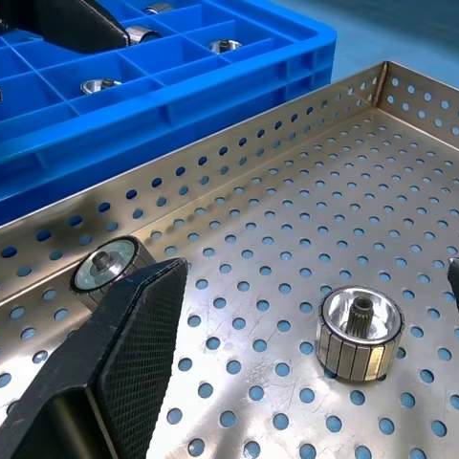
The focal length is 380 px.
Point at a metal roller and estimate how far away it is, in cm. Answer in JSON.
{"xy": [360, 329], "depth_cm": 15.2}
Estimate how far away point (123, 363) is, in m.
0.064
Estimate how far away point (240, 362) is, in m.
0.169
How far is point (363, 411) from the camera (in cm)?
15.7
